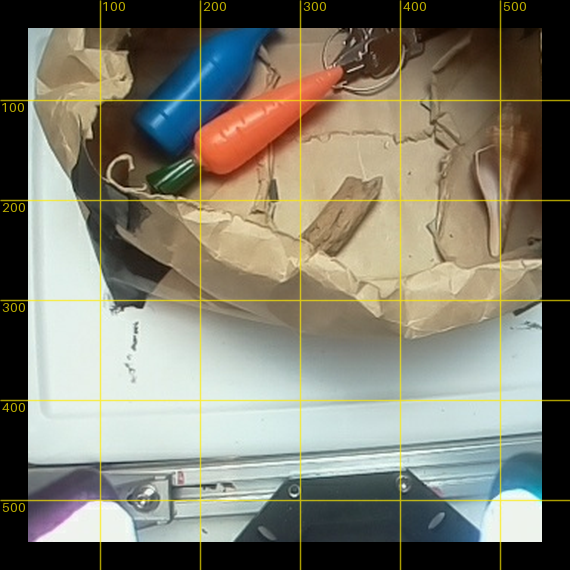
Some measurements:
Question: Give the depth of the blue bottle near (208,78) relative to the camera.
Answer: The distance from the camera to the blue bottle near (208,78) is 0.273 metres.

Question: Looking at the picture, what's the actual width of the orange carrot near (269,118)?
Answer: The physical width of the orange carrot near (269,118) comes out to 0.027 metres.

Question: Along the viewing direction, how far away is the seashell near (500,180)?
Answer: The camera is separated from the seashell near (500,180) by 0.285 metres.

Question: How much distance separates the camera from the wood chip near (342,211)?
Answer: The wood chip near (342,211) is at a depth of 0.297 metres.

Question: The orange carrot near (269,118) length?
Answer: At full length, the orange carrot near (269,118) measures close to 0.100 metres.

